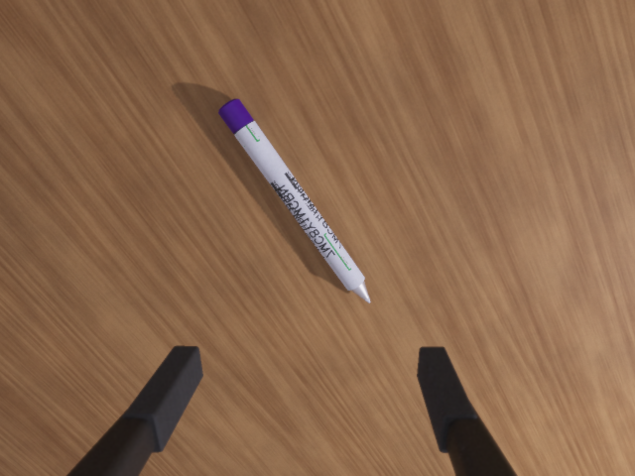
Question: Which is further off, the marker at (x=293, y=195) or the point at (x=353, y=300)? Reply in plain English.
Answer: The point at (x=353, y=300).

Question: Which is further off, the point at (x=459, y=145) or the point at (x=582, y=363)? Reply in plain English.
Answer: The point at (x=582, y=363).

Question: Which is further off, the point at (x=112, y=153) or the point at (x=39, y=415)? Reply in plain English.
Answer: The point at (x=39, y=415).

